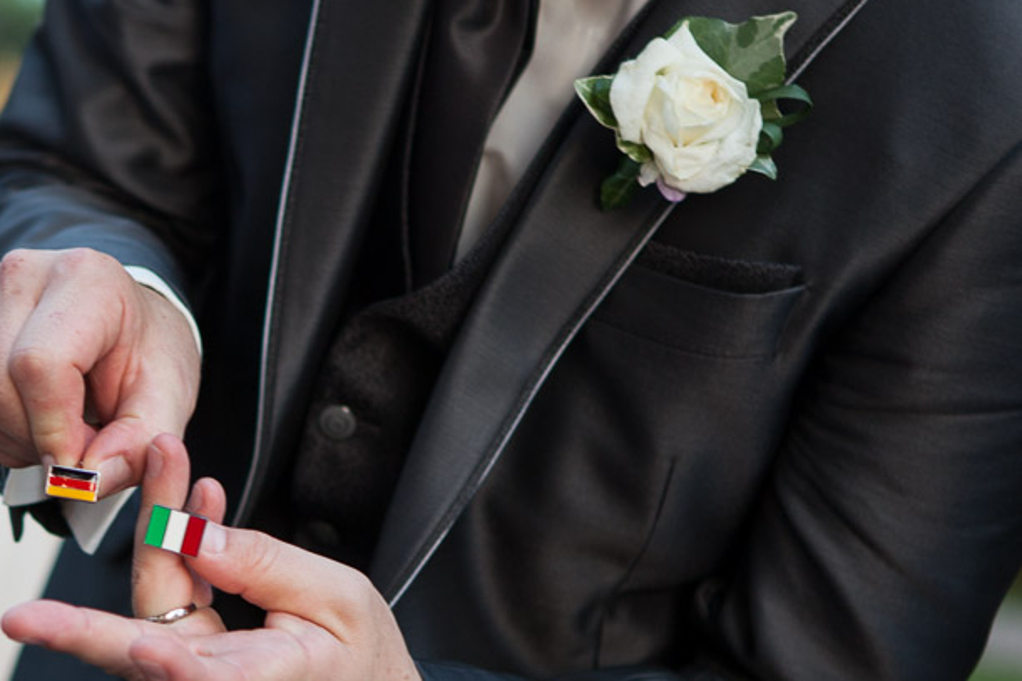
### What distance is there between the white rose boutonniere at 696,107 and the breast pocket at 703,303? Report lengths in cm.
It's about 8.5 cm.

### How long would the white rose boutonniere at 696,107 be if I held it up to a ruler? Report lengths in cm.
I'd guess 10.7 cm.

### What is the distance between the camera and the white rose boutonniere at 696,107? Report lengths in cm.
Roughly 92.5 cm from the viewpoint.

